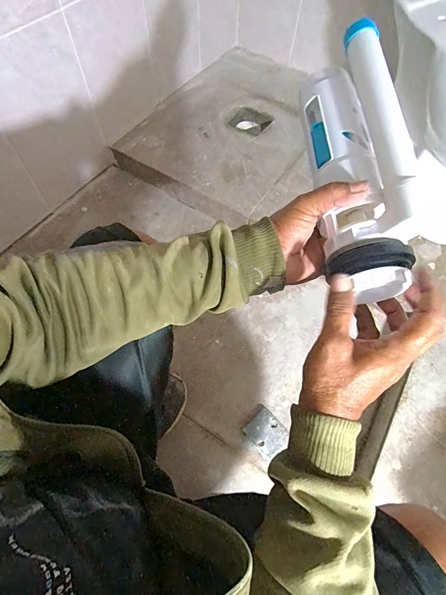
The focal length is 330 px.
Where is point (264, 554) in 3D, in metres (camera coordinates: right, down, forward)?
(0.033, 0.207, 0.265)

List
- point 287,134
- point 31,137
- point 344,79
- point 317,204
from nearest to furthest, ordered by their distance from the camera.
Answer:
1. point 317,204
2. point 344,79
3. point 31,137
4. point 287,134

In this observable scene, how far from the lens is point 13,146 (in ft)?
2.527

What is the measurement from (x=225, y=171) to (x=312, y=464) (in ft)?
2.829

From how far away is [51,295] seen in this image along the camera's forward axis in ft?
0.972

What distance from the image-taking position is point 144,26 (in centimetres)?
92.6

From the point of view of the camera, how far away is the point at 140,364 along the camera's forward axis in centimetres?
41.6

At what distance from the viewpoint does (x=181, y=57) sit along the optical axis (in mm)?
1085

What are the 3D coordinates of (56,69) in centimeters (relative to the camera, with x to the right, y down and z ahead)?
(-39.0, -53.4, 77.0)

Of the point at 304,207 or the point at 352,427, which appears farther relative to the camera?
the point at 304,207

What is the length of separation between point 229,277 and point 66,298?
15.6cm

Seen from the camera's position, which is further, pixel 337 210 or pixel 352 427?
pixel 337 210

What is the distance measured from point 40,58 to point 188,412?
2.786 feet

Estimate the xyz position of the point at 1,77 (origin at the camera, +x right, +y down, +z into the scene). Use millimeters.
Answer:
(-455, -453, 676)

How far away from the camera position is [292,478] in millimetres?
266

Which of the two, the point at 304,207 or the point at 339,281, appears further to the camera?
the point at 304,207

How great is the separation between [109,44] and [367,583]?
3.757 feet

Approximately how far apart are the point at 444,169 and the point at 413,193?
7.8 centimetres

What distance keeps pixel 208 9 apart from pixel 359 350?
4.133 ft

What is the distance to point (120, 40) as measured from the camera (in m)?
0.887

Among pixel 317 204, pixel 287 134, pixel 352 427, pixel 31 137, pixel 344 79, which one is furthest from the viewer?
pixel 287 134

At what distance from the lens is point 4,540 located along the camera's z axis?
0.654 feet

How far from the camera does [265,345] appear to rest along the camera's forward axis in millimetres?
809
